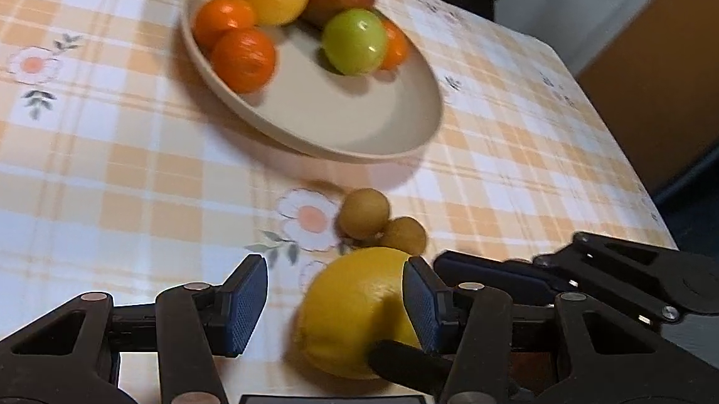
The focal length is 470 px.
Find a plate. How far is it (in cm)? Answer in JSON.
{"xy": [320, 111], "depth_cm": 30.4}
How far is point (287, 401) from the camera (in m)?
0.061
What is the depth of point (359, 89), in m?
0.340
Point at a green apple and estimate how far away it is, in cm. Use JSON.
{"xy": [355, 41], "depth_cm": 31.2}
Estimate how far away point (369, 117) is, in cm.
32.5
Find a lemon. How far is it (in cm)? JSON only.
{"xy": [351, 306], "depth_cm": 17.1}
